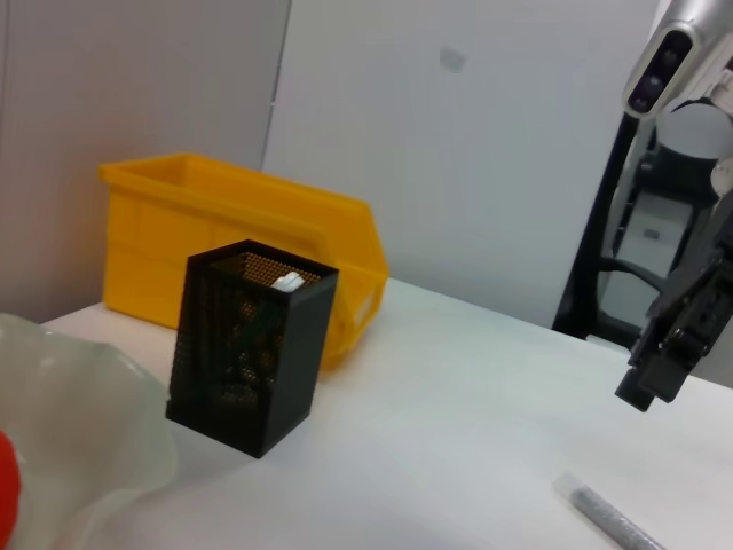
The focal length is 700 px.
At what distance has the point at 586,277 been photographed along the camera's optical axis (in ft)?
4.968

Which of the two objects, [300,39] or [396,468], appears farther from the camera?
[300,39]

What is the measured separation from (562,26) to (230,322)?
1.806ft

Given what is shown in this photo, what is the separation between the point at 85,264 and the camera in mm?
611

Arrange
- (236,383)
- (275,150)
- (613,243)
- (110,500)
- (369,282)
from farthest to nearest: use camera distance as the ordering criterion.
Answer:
(613,243) > (275,150) > (369,282) > (236,383) > (110,500)

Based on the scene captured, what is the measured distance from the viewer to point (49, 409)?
15.26 inches

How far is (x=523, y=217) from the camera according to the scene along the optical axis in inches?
32.71

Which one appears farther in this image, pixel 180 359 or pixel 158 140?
pixel 158 140

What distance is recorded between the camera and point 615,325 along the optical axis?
7.734ft

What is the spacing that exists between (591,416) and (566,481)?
0.410ft

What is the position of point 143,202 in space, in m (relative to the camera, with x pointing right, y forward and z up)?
(-0.163, 0.530, 0.057)

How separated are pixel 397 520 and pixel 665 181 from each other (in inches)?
83.19

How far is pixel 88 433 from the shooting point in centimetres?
37.3

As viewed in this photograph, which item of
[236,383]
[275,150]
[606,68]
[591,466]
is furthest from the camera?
[275,150]

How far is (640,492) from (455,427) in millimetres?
133

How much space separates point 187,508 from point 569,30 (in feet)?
2.101

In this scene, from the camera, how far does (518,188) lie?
0.822m

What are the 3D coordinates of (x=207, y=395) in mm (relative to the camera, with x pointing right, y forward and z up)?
(-92, 428, -73)

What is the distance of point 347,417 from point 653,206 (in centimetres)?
209.8

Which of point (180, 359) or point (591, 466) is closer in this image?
point (180, 359)

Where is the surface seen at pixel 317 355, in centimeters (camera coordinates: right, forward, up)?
(-2.7, 46.1, -5.2)

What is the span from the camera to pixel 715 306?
1.085ft

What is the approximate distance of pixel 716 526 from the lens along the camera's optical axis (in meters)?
0.469
